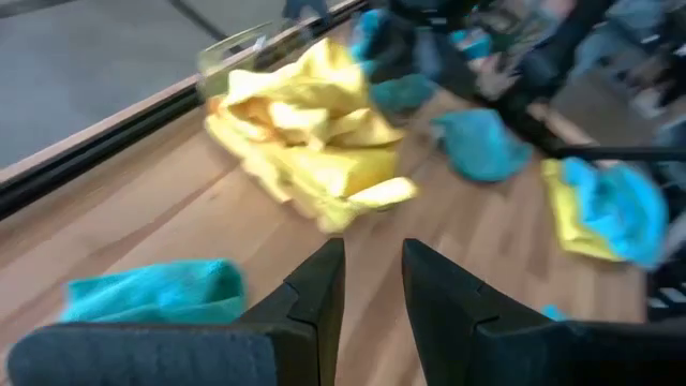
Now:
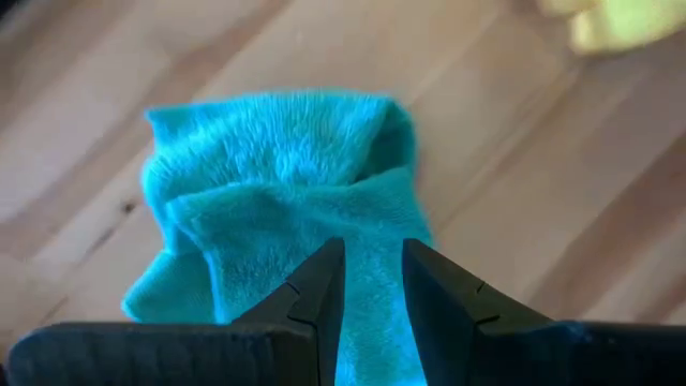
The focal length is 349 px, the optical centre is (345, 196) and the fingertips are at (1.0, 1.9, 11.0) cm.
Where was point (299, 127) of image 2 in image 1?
[173, 278]
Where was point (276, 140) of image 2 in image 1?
[158, 286]
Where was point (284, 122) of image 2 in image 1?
[164, 277]
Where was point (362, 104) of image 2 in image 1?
[209, 263]
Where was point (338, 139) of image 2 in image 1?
[195, 282]
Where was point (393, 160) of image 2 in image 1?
[232, 292]
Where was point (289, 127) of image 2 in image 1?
[167, 278]
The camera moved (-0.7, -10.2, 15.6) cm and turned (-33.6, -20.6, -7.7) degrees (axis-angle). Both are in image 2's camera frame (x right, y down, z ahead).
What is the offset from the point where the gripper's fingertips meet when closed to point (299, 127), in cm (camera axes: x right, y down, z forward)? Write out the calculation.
Match in image 1: (173, 278)
Lens distortion: small
With the camera's turn undone = (173, 278) rotated by (33.6, 20.6, 7.7) degrees = (314, 52)
Shift in y = 52 - 127 = -75 px
Pixels from centre = 52 - 196 = -144 px
Depth = (focal length * move down - pixels from centre * move ahead) / shift = (349 * (-10.2) - (-144) * 15.6) / (-75) = (-3559.8 - (-2246.4)) / (-75) = -1313.4 / (-75) = 17.5 cm
Right of the camera = (x - centre x) * depth / focal length = (299 - 345) * 17.5 / 349 = -2.3 cm
Down from the camera = (y - centre y) * depth / focal length = (127 - 196) * 17.5 / 349 = -3.5 cm
From the fingertips = (right, down, depth) - fingertips = (-2.3, -3.5, 17.5) - (1.0, 1.9, 11.0) = (-3.3, -5.4, 6.5) cm
If I closed now, would that point be between the fingertips? no
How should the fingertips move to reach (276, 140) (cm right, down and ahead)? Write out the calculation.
Match in image 1: (158, 286)
Lens distortion: small
With the camera's turn undone = (158, 286) rotated by (33.6, 20.6, 7.7) degrees = (301, 58)
Shift in y = 58 - 140 = -82 px
Pixels from centre = 58 - 196 = -138 px
Depth = (focal length * move down - pixels from centre * move ahead) / shift = (349 * (-10.2) - (-138) * 15.6) / (-82) = (-3559.8 - (-2152.8)) / (-82) = -1407 / (-82) = 17.2 cm
Right of the camera = (x - centre x) * depth / focal length = (276 - 345) * 17.2 / 349 = -3.4 cm
Down from the camera = (y - centre y) * depth / focal length = (140 - 196) * 17.2 / 349 = -2.8 cm
From the fingertips = (right, down, depth) - fingertips = (-3.4, -2.8, 17.2) - (1.0, 1.9, 11.0) = (-4.4, -4.7, 6.2) cm
If I closed now, would that point be between the fingertips? no
